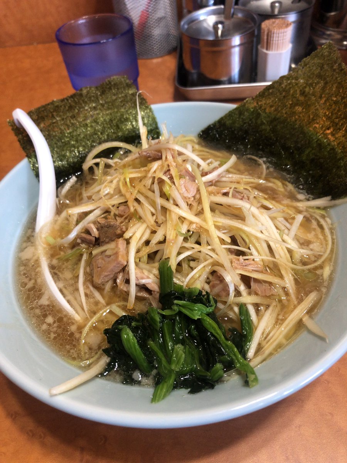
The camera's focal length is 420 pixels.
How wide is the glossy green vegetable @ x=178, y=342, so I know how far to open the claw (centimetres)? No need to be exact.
8 centimetres
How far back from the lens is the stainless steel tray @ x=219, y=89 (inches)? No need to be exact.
16 inches
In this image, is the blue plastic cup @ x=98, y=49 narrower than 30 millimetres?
Nope
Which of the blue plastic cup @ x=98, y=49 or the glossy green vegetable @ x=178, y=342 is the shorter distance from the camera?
The glossy green vegetable
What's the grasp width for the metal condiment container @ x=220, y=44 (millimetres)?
83 millimetres
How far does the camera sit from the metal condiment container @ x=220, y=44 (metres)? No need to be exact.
0.37 metres
